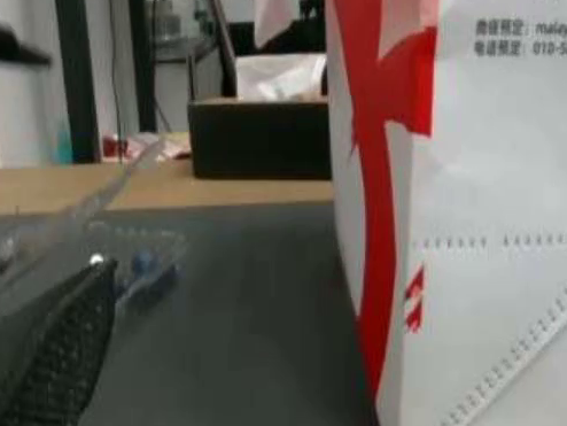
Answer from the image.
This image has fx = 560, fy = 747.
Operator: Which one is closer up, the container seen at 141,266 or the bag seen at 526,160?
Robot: The bag
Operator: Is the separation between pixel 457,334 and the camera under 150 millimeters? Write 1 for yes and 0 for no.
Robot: 0
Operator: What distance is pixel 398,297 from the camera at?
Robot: 22.7 centimeters
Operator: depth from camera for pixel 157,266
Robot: 49.6 centimeters
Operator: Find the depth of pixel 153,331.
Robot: 40.2 centimeters
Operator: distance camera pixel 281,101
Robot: 71.4 centimeters
